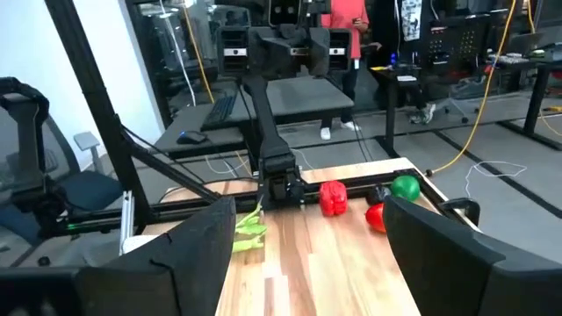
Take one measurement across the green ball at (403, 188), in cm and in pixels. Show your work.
True size ≈ 6.5 cm
Edge pixels: (391, 188), (419, 188)
Apparent size = 419 - 391 = 28 px
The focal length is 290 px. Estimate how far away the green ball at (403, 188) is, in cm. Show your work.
Depth = focal length * true size / apparent size = 290 * 6.5 / 28 = 67.3 cm
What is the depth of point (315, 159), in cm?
287.3
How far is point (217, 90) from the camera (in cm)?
347.4
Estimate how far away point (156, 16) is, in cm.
325.6
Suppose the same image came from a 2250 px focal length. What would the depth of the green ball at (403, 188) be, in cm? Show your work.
Depth = focal length * true size / apparent size = 2250 * 6.5 / 28 = 522.3 cm
